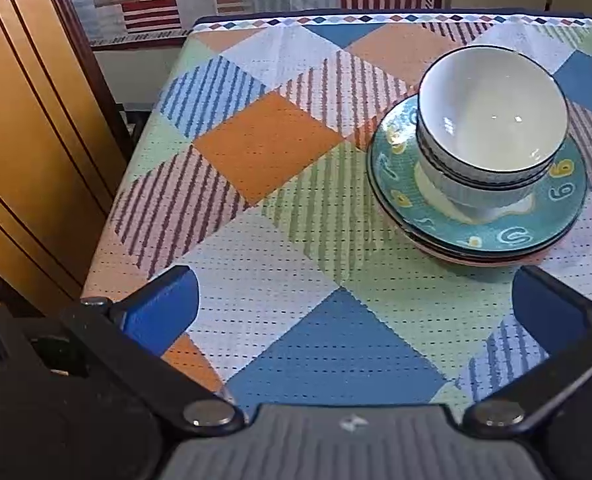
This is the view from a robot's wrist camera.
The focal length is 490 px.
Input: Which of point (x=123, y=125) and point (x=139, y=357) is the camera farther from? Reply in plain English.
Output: My answer is point (x=123, y=125).
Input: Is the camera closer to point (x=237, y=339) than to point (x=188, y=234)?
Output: yes
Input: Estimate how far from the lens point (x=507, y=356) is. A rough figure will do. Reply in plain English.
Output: Looks like 35cm.
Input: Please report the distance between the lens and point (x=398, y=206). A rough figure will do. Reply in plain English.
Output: Approximately 40cm.
